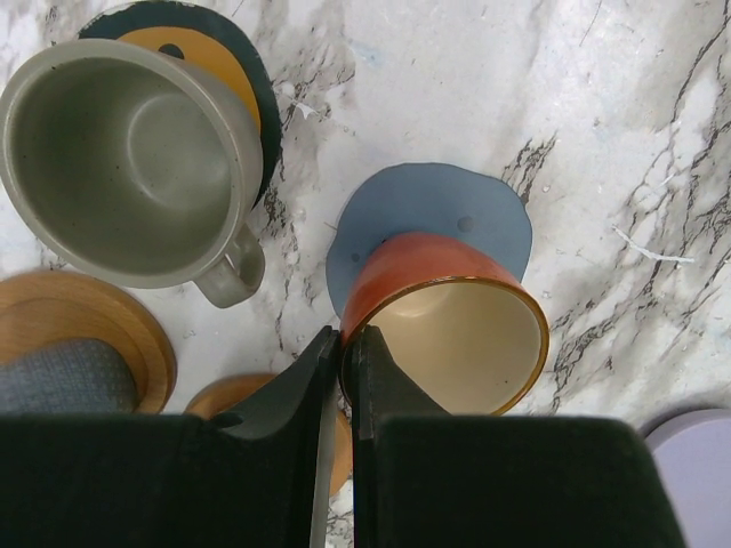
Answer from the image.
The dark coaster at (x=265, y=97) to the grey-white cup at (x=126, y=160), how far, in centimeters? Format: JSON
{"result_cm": 5.5}
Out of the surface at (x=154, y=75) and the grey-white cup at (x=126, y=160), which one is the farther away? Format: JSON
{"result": "grey-white cup at (x=126, y=160)"}
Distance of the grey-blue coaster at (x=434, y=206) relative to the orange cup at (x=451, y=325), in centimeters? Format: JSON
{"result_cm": 4.9}
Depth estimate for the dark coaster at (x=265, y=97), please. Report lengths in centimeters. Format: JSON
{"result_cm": 16.5}
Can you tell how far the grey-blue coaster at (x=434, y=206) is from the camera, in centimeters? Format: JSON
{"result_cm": 18.2}
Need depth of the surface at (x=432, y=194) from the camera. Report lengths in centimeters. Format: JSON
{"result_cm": 18.0}
